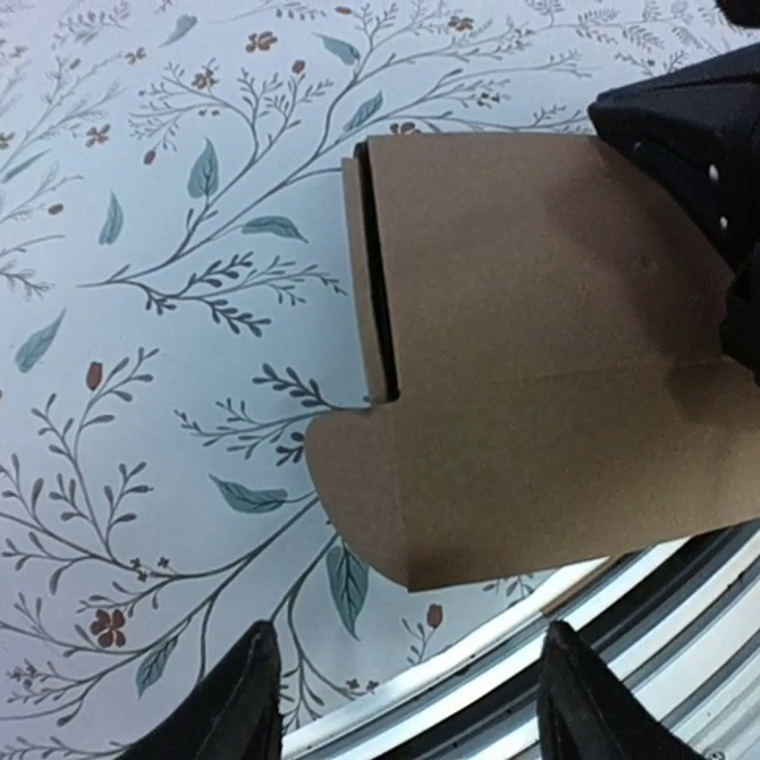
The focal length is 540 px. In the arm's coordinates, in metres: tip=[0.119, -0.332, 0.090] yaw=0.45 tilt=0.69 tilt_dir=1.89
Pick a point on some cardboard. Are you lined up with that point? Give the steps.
Cardboard: pixel (561, 418)
Going straight down, the gripper lands at: (384, 586)
Error right in the image ≈ 0.042 m
Error up in the image ≈ 0.050 m
Image right, in the arm's axes = (cos(yaw), sin(yaw)) = (cos(0.45), sin(0.45)) = (0.900, 0.435)
Image up, in the arm's axes = (-sin(yaw), cos(yaw)) = (-0.435, 0.900)
Move = error right * image right + error up * image up = 0.042 * (0.900, 0.435) + 0.050 * (-0.435, 0.900) = (0.016, 0.063) m
New position = tip + move = (0.119, -0.332) + (0.016, 0.063) = (0.135, -0.269) m
Distance to move = sqrt(0.016^2 + 0.063^2) = 0.065 m
Lined up (within 0.02 m)? 0.065 >= 0.02, so no
